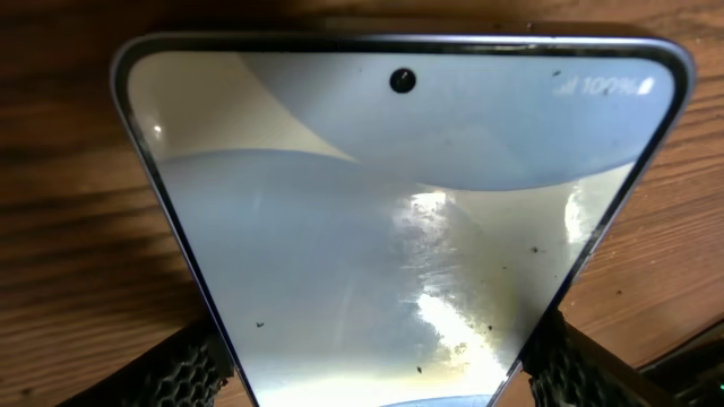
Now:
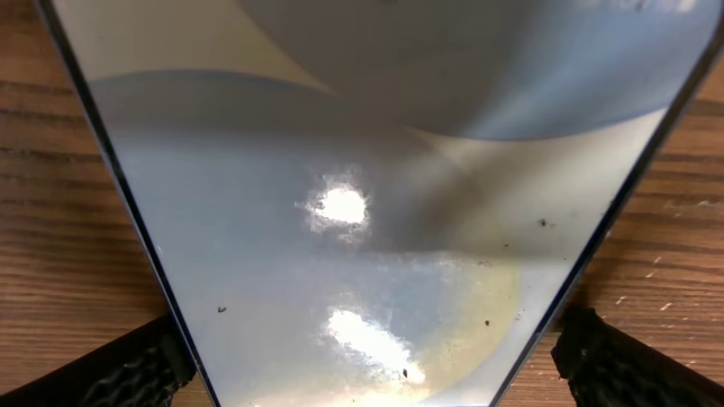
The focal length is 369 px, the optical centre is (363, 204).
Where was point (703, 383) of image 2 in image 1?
on the gripper
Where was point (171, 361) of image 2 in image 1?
on the gripper
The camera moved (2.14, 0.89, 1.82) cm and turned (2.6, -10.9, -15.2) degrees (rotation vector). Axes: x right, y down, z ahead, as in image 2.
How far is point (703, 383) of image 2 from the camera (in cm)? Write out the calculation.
Same point in image 1: it moves with the camera, so can't triangulate
Depth by eye: about 6.1 cm
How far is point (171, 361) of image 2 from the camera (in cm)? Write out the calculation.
Same point in image 1: it moves with the camera, so can't triangulate
Depth by eye: about 8.8 cm
